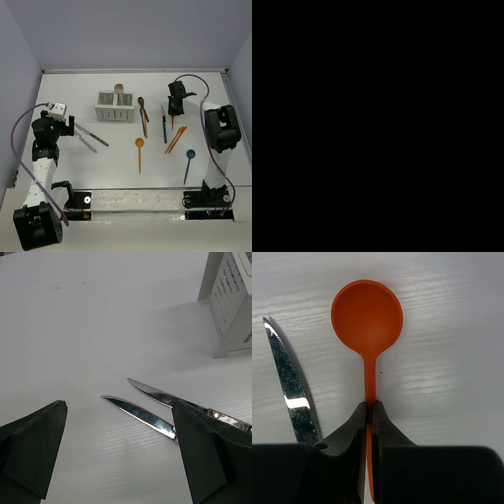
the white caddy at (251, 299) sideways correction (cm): right: 12.1
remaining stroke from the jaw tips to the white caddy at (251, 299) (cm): 9.4
